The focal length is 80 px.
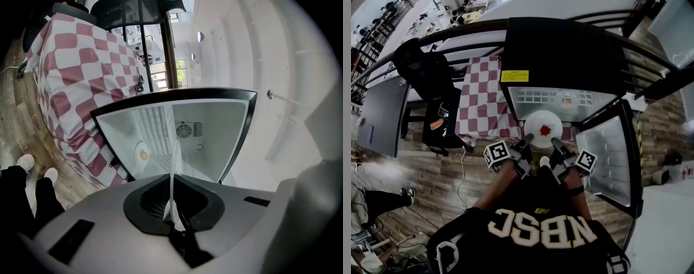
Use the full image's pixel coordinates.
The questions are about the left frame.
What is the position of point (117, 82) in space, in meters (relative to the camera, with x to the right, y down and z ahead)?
(-0.271, -0.272, 0.320)

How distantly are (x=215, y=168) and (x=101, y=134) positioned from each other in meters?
0.496

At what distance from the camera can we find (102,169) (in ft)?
0.811

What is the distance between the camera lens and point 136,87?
492mm

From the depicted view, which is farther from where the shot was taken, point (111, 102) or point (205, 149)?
point (205, 149)

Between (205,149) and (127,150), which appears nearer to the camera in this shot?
(127,150)

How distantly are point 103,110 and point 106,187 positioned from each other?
317 millimetres

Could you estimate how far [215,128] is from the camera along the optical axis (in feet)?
1.070

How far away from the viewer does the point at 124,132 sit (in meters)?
0.320

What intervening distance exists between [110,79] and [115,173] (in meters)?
0.431

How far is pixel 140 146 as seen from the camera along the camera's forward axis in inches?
16.63

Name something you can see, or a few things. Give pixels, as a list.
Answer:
- plate (173, 166)

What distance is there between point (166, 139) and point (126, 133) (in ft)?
0.754

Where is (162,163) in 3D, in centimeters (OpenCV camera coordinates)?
(-5.3, 16.7, 47.9)

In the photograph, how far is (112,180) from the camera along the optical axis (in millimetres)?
282

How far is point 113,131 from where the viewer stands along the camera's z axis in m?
0.262

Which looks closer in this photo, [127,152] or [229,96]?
[229,96]

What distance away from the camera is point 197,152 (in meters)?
0.495
